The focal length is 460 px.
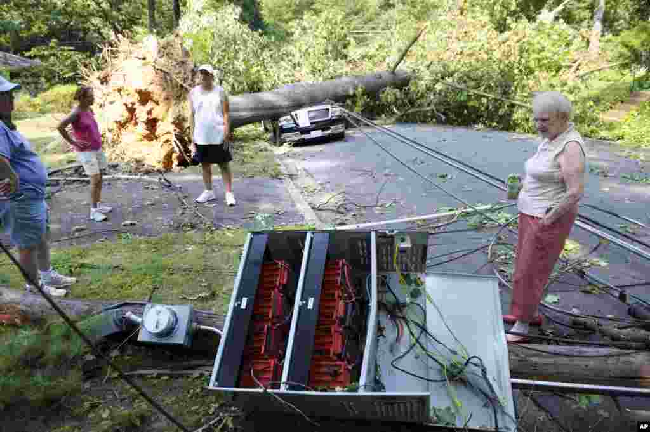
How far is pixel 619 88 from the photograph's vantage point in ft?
65.8

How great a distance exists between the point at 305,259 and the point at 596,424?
1870 millimetres

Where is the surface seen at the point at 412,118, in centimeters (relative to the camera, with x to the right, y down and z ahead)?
(269, -301, 1407)

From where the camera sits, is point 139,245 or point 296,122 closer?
point 139,245

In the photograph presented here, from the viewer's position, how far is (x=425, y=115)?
14.0 metres

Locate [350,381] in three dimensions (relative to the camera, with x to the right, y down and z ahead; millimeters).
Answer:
(129, 851, 2346)

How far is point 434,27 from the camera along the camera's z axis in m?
14.9

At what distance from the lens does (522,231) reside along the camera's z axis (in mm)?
3111

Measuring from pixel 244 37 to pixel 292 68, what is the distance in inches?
63.2

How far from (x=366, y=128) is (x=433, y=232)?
7.47 meters

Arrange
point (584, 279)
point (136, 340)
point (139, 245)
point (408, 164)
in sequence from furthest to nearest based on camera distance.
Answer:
point (408, 164)
point (139, 245)
point (584, 279)
point (136, 340)

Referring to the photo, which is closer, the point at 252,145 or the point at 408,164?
the point at 408,164

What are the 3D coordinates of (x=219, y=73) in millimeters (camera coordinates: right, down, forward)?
(-2615, -3519, 11297)

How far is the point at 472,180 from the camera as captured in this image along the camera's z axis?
7.12 meters

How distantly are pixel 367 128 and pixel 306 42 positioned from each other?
4.03m

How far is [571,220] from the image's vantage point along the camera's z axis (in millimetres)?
2854

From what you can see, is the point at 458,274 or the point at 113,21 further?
the point at 113,21

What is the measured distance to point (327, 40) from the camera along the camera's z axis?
578 inches

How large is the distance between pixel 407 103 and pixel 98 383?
12637 millimetres

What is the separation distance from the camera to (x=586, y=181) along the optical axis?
723 centimetres

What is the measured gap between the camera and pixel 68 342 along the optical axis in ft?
9.31

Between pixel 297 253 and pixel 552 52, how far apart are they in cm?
1325

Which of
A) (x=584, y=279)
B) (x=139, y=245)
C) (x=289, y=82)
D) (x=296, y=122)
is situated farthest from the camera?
(x=289, y=82)
